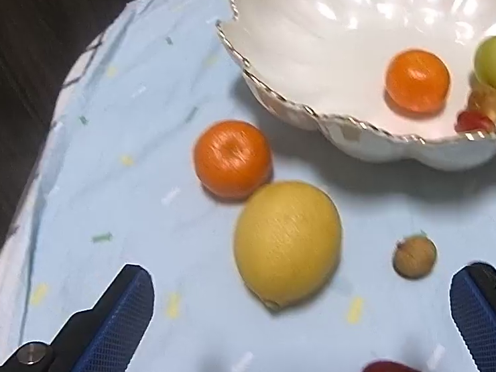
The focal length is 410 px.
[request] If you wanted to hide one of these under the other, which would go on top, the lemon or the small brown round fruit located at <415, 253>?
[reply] The lemon.
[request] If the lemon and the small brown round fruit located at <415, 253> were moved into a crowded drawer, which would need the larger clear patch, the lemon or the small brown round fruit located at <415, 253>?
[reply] The lemon.
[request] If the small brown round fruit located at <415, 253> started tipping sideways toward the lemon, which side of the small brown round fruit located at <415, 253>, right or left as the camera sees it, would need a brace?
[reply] Left.
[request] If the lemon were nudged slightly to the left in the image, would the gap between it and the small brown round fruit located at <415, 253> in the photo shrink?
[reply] No.
